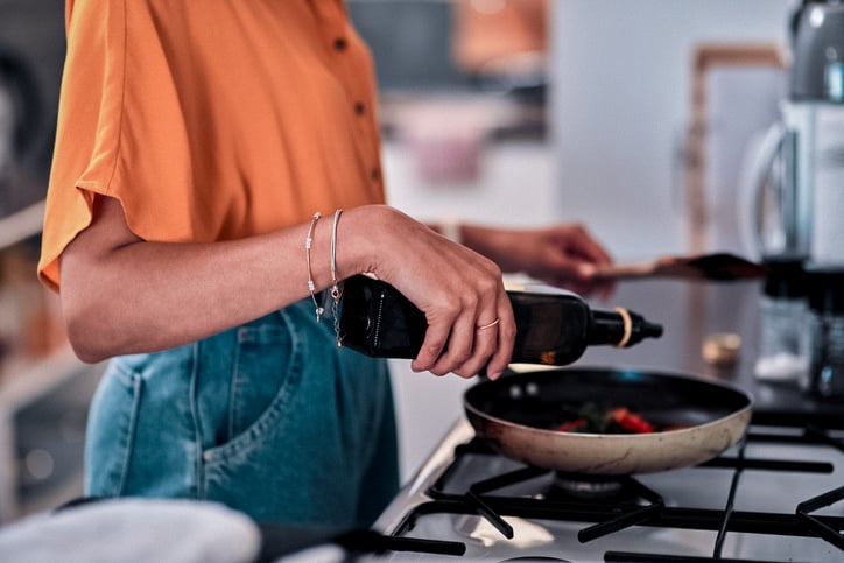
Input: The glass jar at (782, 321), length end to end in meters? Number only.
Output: 0.13
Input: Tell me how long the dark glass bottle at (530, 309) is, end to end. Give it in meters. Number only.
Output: 0.25
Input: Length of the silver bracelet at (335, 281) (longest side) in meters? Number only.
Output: 0.11
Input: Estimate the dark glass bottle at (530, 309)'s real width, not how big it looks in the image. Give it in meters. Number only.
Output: 0.05
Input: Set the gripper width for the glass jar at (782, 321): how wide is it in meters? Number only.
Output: 0.05
